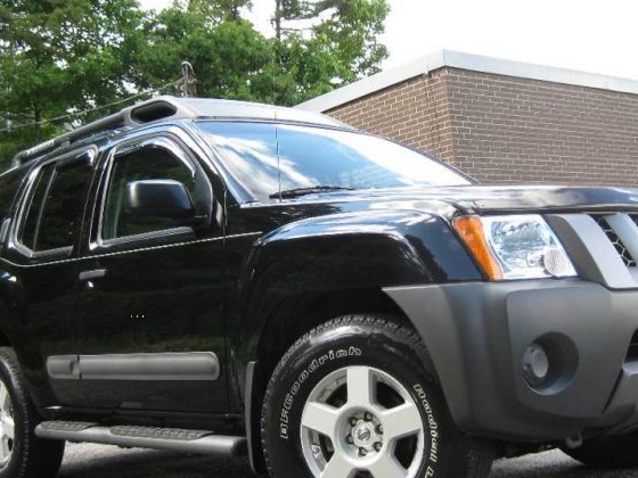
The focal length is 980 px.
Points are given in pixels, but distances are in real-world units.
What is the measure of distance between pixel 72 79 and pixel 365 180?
19624mm

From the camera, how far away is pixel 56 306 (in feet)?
17.3

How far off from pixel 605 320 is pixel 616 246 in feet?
1.35

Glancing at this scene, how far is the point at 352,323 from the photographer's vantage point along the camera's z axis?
145 inches

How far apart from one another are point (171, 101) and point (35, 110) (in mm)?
19956

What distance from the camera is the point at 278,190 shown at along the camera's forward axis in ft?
14.3

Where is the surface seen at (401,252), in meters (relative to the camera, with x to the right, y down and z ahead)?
(0.30, 0.05, 3.53)

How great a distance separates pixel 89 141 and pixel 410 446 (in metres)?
2.91

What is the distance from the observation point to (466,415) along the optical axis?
10.8 ft

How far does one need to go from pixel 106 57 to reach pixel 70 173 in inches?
733

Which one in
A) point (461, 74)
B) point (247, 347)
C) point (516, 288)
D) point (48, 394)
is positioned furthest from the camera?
point (461, 74)

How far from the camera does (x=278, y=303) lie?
3941 mm

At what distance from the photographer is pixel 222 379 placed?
4.24 meters

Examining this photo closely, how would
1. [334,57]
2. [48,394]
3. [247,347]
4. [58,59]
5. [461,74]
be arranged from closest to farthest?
[247,347], [48,394], [461,74], [58,59], [334,57]

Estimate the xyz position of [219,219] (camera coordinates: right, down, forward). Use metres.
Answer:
(-0.44, -0.09, 4.32)

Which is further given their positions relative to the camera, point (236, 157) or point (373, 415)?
point (236, 157)

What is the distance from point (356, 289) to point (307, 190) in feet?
2.38

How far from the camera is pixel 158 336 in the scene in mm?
4546

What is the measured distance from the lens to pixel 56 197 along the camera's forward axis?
5.72 meters

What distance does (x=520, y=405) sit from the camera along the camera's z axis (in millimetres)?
3323

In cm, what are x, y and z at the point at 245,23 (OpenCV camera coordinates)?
(-243, -715, 3259)

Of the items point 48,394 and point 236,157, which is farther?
point 48,394

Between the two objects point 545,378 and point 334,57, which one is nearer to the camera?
point 545,378
